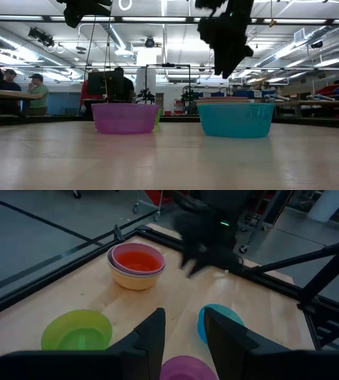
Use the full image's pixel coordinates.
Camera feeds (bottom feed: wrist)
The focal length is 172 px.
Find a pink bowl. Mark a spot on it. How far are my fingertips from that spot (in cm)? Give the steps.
Where the fingertips would meet: at (186, 316), depth ≈ 11.0 cm
Pink bowl: at (117, 249), depth ≈ 49.2 cm
Forward = object depth − fingertip depth = 49.2 − 11.0 = 38.2 cm
Right of the fingertips ≈ -16.2 cm
Down from the fingertips ≈ -12.5 cm
Distance = √(forward² + right² + down²) = √(38.2² + (-16.2)² + (-12.5)²) = 43.3 cm
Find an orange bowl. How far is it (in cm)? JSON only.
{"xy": [135, 281], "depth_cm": 46.0}
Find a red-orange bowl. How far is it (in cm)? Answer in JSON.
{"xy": [136, 260], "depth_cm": 54.4}
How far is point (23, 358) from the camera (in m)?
0.035
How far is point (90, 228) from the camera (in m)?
2.219
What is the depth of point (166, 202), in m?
2.871
